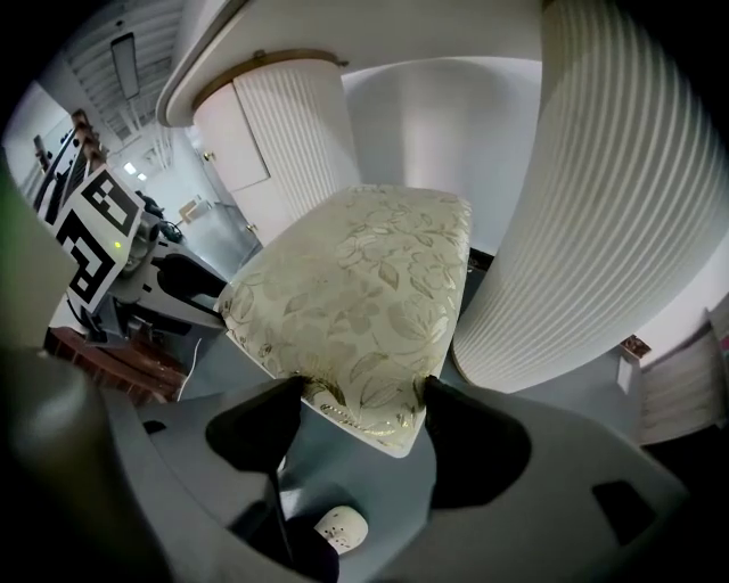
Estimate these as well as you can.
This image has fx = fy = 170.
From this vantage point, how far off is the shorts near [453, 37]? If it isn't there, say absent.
absent

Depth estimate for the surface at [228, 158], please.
roughly 255 millimetres

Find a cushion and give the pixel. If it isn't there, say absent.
[366, 286]

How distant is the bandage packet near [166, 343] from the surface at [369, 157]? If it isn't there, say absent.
absent

